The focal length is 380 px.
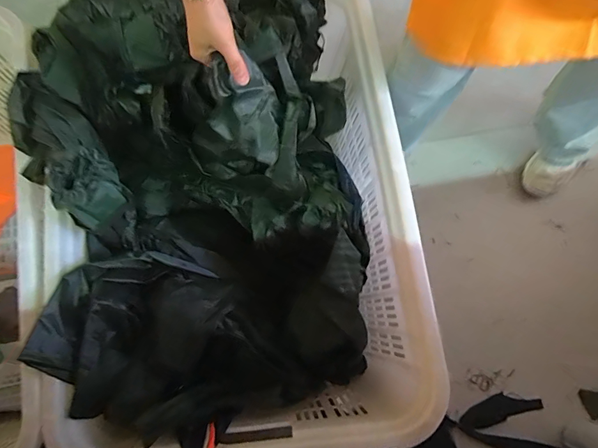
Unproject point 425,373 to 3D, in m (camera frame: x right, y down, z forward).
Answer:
(0.183, 0.221, 0.588)

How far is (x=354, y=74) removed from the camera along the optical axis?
0.734m

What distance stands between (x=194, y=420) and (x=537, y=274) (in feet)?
2.911

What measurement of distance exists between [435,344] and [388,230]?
0.613 ft

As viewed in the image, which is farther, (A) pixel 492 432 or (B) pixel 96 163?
(A) pixel 492 432

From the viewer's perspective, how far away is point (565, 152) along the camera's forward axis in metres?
0.911

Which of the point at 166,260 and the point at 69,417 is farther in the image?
the point at 166,260

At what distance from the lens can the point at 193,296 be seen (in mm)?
667

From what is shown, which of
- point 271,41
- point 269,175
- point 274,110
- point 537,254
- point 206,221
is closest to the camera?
point 271,41

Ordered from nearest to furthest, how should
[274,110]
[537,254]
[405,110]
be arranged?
[274,110] < [405,110] < [537,254]

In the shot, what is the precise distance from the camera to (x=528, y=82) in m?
1.031

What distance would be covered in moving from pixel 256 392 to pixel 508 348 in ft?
2.150

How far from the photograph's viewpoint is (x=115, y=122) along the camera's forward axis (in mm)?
689

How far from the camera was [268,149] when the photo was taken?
607mm

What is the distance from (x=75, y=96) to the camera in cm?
63.5

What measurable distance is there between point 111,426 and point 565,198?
1150 mm

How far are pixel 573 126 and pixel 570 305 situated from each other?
0.452m

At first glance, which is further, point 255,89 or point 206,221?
point 206,221

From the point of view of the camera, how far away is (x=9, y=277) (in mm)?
776

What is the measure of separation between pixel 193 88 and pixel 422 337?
53.4 centimetres

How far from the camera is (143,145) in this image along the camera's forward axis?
751mm

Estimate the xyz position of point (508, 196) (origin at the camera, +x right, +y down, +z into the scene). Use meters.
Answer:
(0.528, -0.071, 1.038)

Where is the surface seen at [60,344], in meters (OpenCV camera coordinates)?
(-0.350, 0.177, 0.528)
